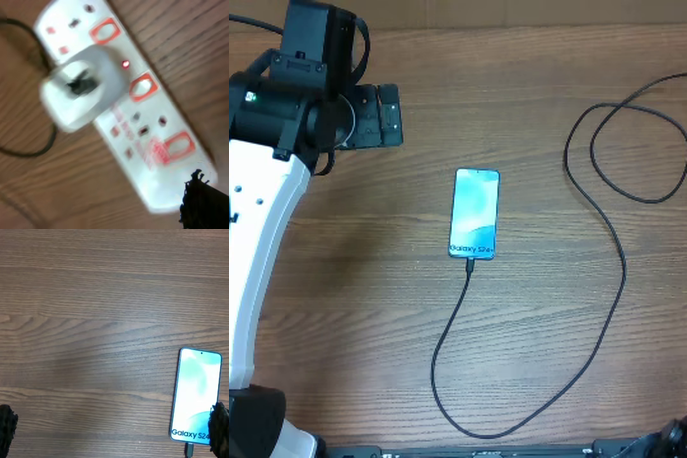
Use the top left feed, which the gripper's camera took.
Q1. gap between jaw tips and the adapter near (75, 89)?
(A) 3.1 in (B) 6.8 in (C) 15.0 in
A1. (A)

